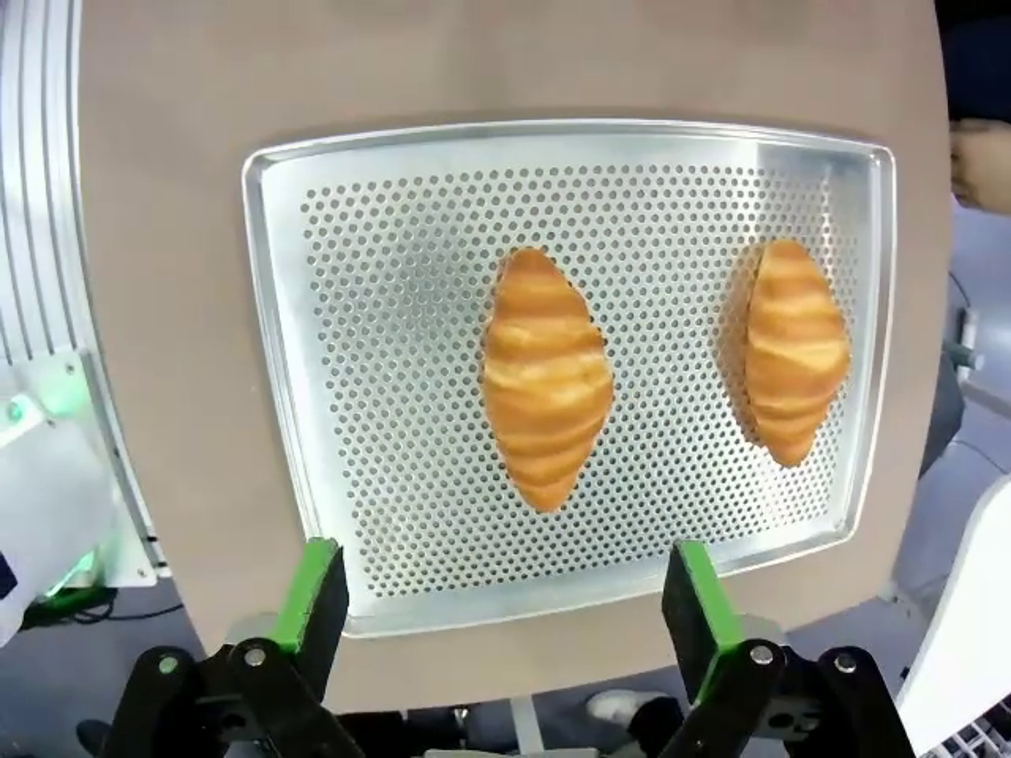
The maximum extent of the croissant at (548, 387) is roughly 13.3 centimetres.
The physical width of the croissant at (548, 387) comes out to 6.5 centimetres.
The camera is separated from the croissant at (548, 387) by 27.8 centimetres.
